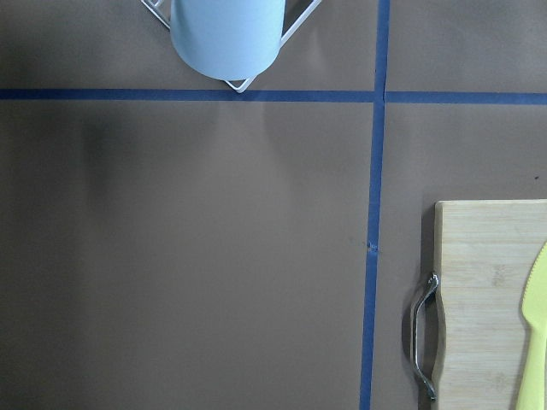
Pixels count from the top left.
The distance from the camera to the surface at [469, 185] comes out to 33.9 centimetres.
The camera is separated from the surface at [64, 192] by 35.9 centimetres.
The camera is separated from the surface at [319, 95] by 34.2 centimetres.
The scene depth at the surface at [376, 372] is 35.5 centimetres.
The z-distance from the camera to the surface at [402, 204] is 34.3 centimetres.
The z-distance from the camera to the surface at [347, 202] is 34.6 centimetres.
The distance from the camera to the surface at [342, 359] comes out to 35.6 centimetres.
The 3D distance between the surface at [376, 372] and the surface at [402, 204] comes to 15.2 centimetres.
